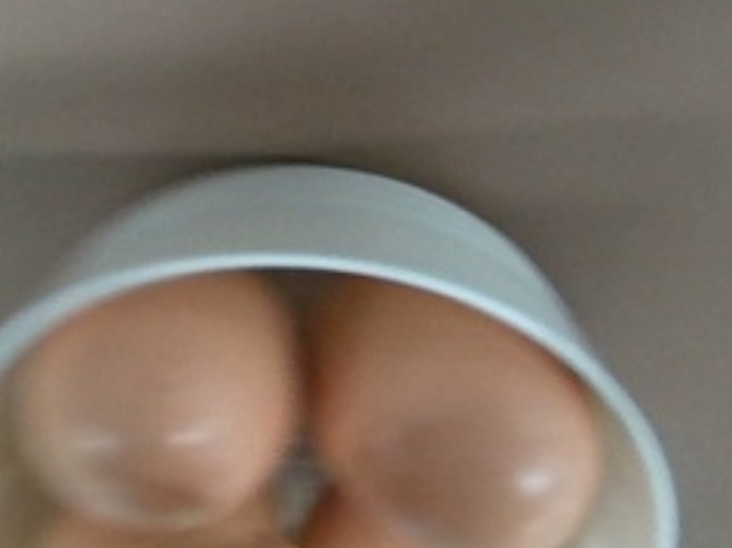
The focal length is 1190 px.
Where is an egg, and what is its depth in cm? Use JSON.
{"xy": [457, 430], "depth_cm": 17.2}
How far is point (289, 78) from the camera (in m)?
0.193
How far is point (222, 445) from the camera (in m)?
0.173
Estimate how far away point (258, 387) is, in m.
0.175
